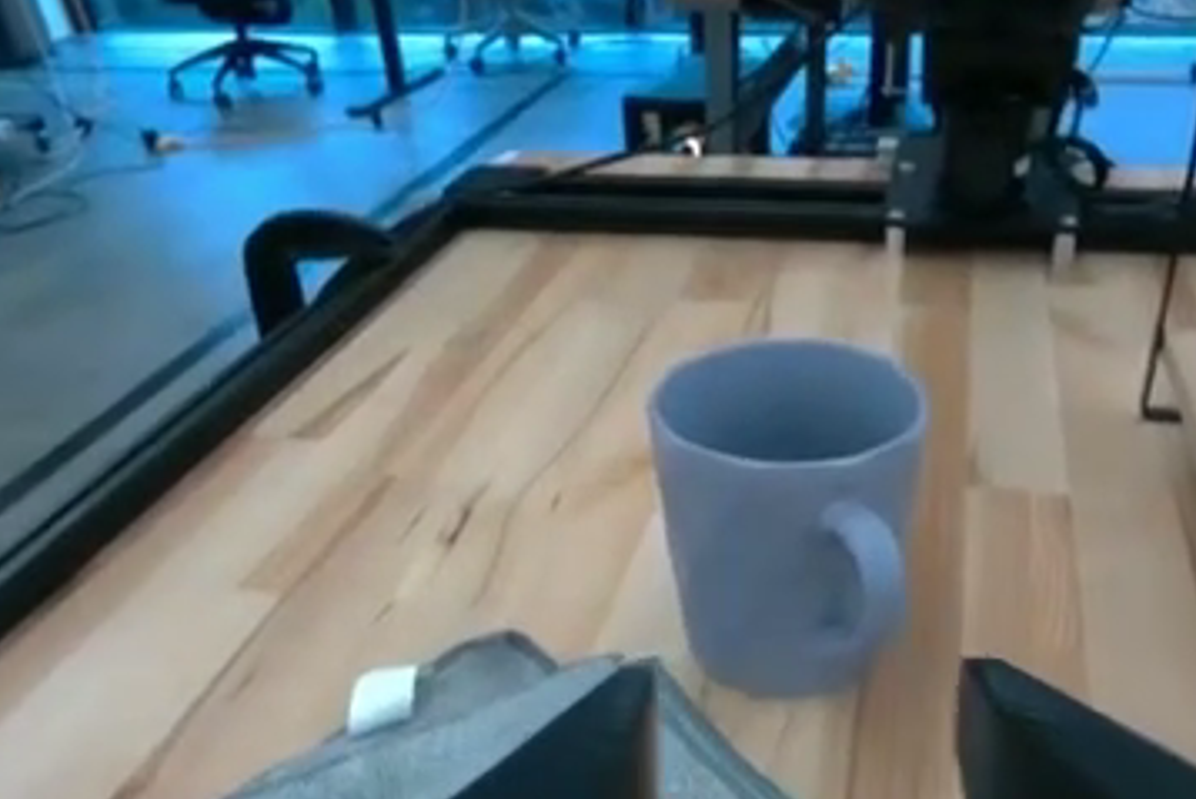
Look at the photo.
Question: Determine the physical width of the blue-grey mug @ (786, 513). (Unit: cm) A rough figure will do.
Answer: Around 8 cm across.

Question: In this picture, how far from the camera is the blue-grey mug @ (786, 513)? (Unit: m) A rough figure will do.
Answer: Maybe 0.32 m.

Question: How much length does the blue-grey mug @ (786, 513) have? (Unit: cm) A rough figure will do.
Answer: Approximately 12 cm.

